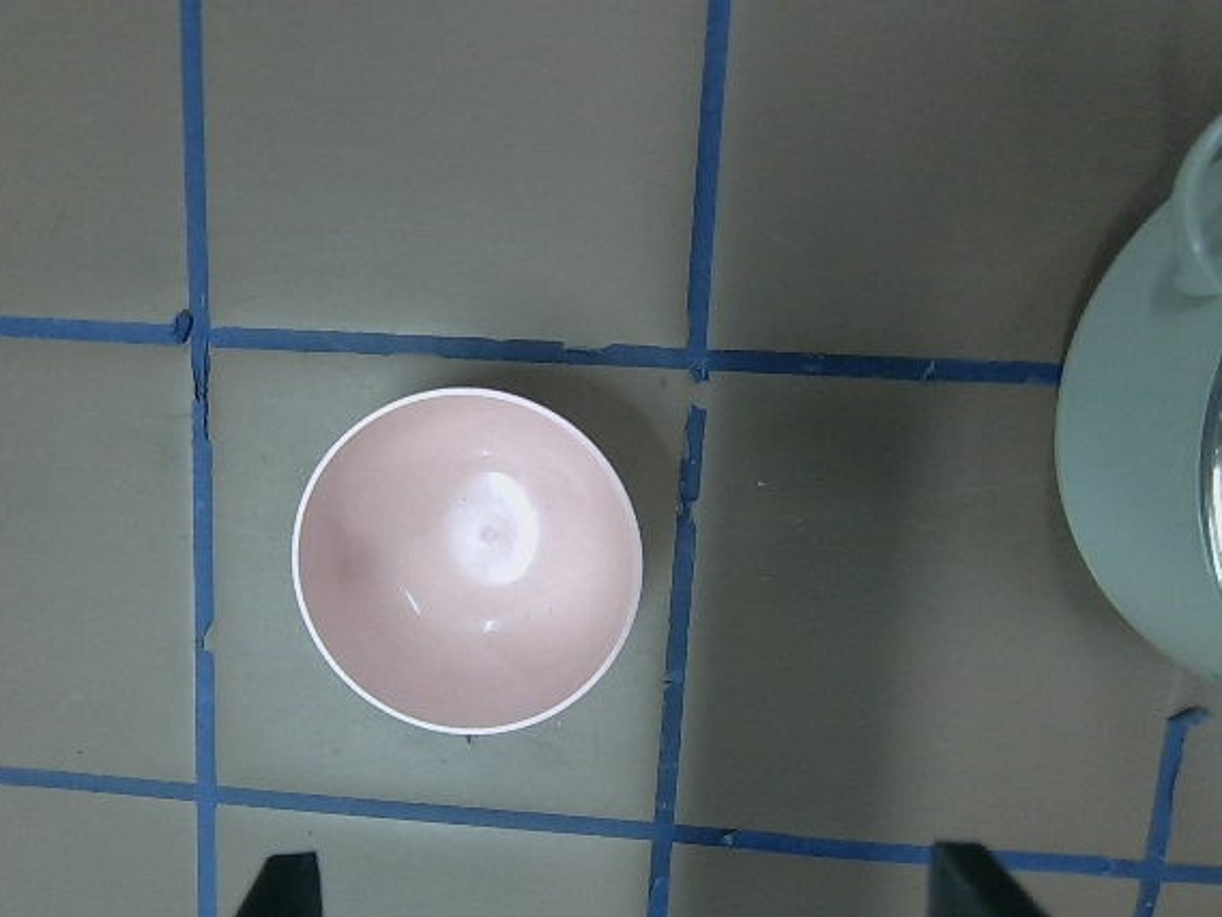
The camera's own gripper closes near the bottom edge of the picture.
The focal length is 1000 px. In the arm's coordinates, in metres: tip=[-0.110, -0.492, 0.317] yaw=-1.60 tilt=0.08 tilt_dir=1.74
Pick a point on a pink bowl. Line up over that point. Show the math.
Pink bowl: at (464, 542)
Spot straight below the gripper: (625, 573)
Gap right in the picture ≈ -0.077 m
Gap up in the picture ≈ 0.006 m
Picture right, in the arm's axes = (cos(yaw), sin(yaw)) = (cos(-1.60), sin(-1.60)) = (-0.029, -1.000)
Picture up, in the arm's axes = (-sin(yaw), cos(yaw)) = (1.000, -0.029)
Move = gap right × picture right + gap up × picture up = -0.077 × (-0.029, -1.000) + 0.006 × (1.000, -0.029) = (0.008, 0.077) m
New position = tip + move = (-0.110, -0.492) + (0.008, 0.077) = (-0.102, -0.415) m
Length of the move = √(0.008² + 0.077²) = 0.077 m
Already lined up (within 0.02 m)? 0.077 ≥ 0.02, so no
